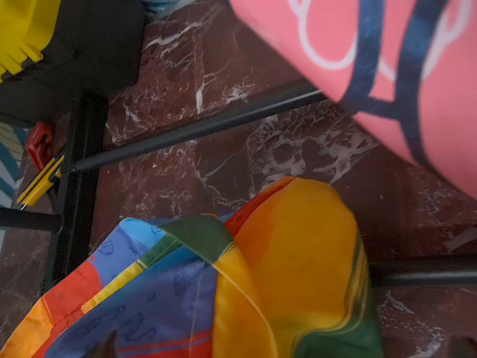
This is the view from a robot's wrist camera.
Projected onto the approach axis, the distance from the fingertips to the rainbow jacket @ 206,315 comes to 3.0 cm.
To center on the rainbow jacket @ 206,315, the arm must translate left.
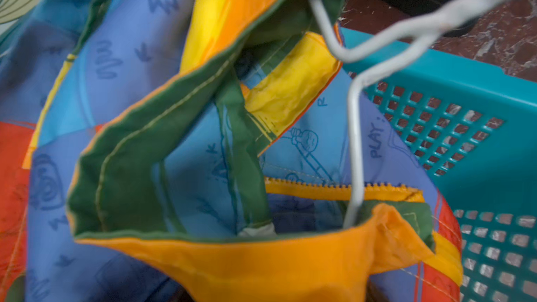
Projected onto the approach axis, the distance from the fingertips to the rainbow-striped jacket @ 114,91 comes to 2.0 cm.
To center on the rainbow-striped jacket @ 114,91, the arm must translate left.
